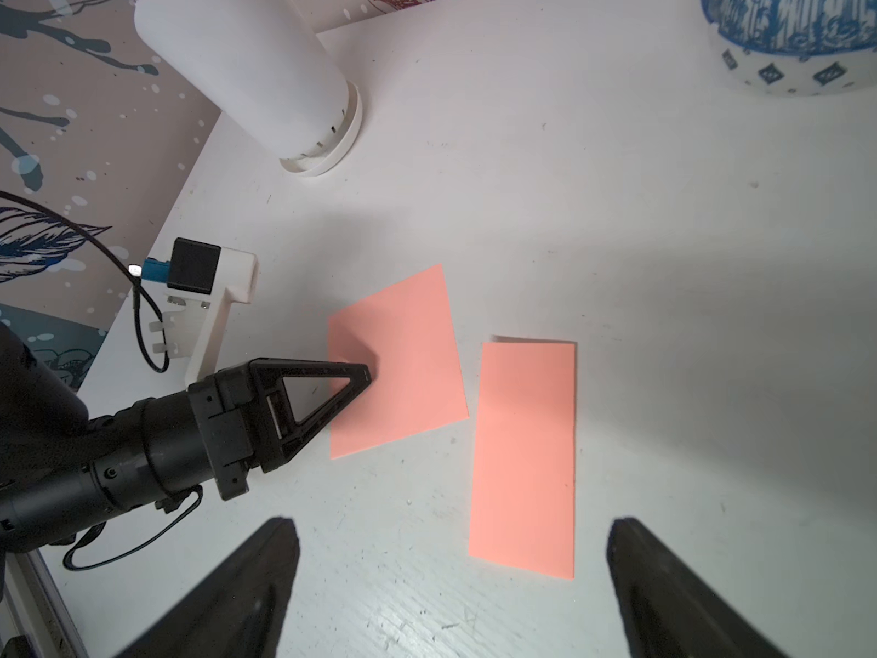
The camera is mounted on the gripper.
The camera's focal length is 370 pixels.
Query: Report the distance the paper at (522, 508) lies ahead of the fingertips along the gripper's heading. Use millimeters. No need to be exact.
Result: 85 mm.
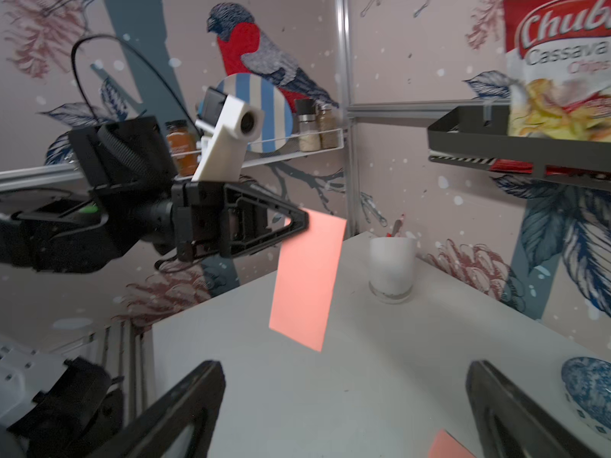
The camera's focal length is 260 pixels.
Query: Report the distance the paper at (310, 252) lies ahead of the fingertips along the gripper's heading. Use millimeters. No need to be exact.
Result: 135 mm.
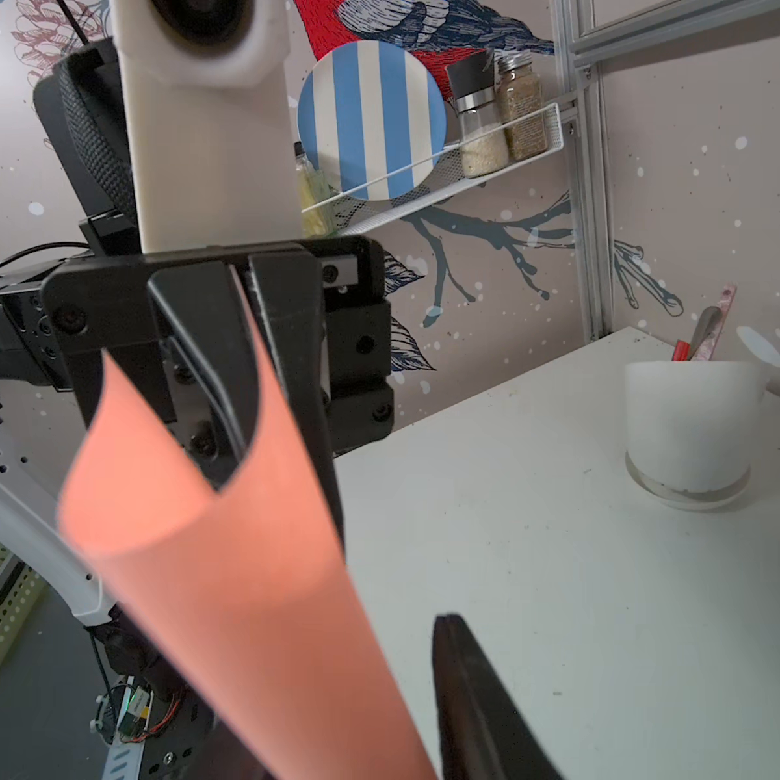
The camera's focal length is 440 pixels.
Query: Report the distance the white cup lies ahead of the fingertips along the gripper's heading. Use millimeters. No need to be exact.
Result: 290 mm.
